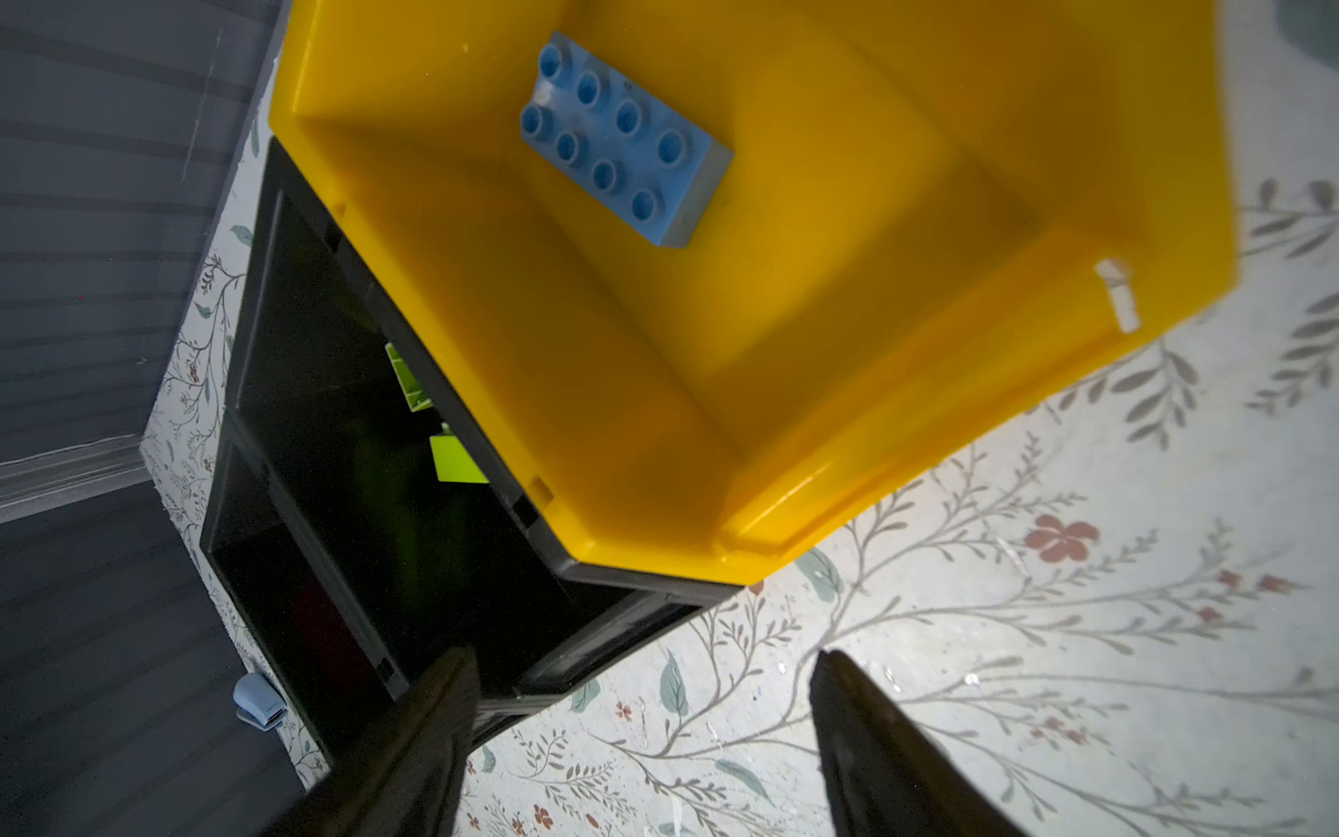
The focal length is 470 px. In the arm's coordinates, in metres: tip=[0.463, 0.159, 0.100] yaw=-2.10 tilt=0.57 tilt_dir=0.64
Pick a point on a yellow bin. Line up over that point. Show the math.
Yellow bin: at (978, 164)
Where the gripper would land: (727, 574)
Gap right in the picture ≈ 0.045 m
Gap up in the picture ≈ 0.099 m
Picture right, in the arm's axes = (cos(yaw), sin(yaw)) = (cos(-2.10), sin(-2.10)) = (-0.505, -0.863)
Picture up, in the arm's axes = (-sin(yaw), cos(yaw)) = (0.863, -0.505)
Move = gap right × picture right + gap up × picture up = 0.045 × (-0.505, -0.863) + 0.099 × (0.863, -0.505) = (0.063, -0.089) m
Target = tip + move = (0.463, 0.159) + (0.063, -0.089) = (0.526, 0.070) m
Length of the move = √(0.063² + (-0.089)²) = 0.109 m
Lined up to begin with (within 0.02 m)? 0.109 ≥ 0.02, so no
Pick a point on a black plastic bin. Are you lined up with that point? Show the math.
Black plastic bin: at (439, 565)
Where the gripper would land: (727, 574)
Gap right in the picture ≈ -0.131 m
Gap up in the picture ≈ -0.040 m
Picture right, in the arm's axes = (cos(yaw), sin(yaw)) = (cos(-2.10), sin(-2.10)) = (-0.505, -0.863)
Picture up, in the arm's axes = (-sin(yaw), cos(yaw)) = (0.863, -0.505)
Move = gap right × picture right + gap up × picture up = -0.131 × (-0.505, -0.863) + (-0.040) × (0.863, -0.505) = (0.032, 0.133) m
Target = tip + move = (0.463, 0.159) + (0.032, 0.133) = (0.495, 0.292) m
Length of the move = √(0.032² + 0.133²) = 0.137 m
Lined up (within 0.02 m)? 0.137 ≥ 0.02, so no
